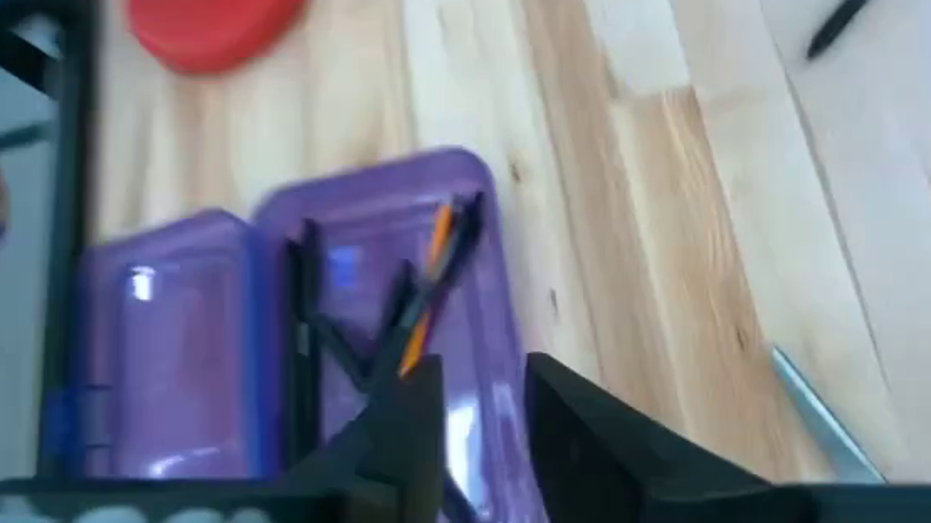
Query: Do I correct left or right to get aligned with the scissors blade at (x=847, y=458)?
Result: right
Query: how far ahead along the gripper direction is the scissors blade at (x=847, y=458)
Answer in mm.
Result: ~101 millimeters
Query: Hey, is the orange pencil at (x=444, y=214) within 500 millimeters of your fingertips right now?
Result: yep
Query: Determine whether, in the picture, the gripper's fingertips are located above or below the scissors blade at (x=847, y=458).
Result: above
